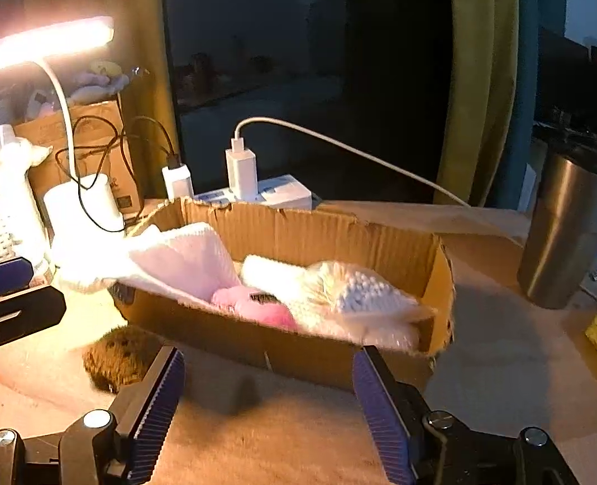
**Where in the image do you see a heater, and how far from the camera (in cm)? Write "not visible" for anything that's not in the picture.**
not visible

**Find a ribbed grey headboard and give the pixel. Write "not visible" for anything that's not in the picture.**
not visible

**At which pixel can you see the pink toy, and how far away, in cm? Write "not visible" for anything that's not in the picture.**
(262, 306), 24.9 cm

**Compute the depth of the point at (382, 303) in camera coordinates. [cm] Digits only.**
22.9

